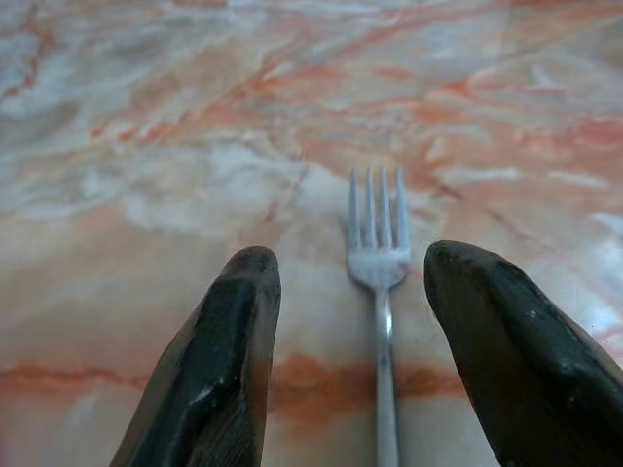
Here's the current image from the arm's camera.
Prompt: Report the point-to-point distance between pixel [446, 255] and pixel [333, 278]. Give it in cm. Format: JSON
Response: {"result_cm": 5.6}

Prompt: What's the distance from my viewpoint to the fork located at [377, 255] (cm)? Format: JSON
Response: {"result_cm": 15.2}

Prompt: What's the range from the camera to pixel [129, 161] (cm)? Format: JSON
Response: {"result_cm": 22.1}

